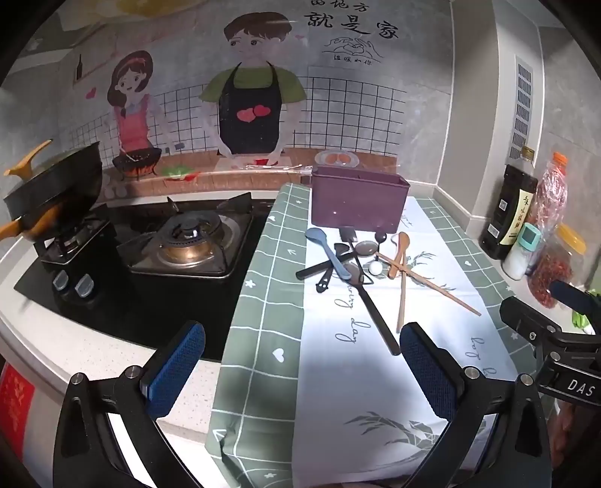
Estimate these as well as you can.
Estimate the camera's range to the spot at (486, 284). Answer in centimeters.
Approx. 32.1 centimeters.
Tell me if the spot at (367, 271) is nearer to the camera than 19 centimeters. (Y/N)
N.
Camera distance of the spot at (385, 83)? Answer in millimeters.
Approx. 437 millimeters.
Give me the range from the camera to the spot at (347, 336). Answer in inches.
Approx. 10.1 inches.
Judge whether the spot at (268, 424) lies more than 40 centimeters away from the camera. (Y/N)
N.
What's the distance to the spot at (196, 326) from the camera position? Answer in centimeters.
Approx. 9.3 centimeters.
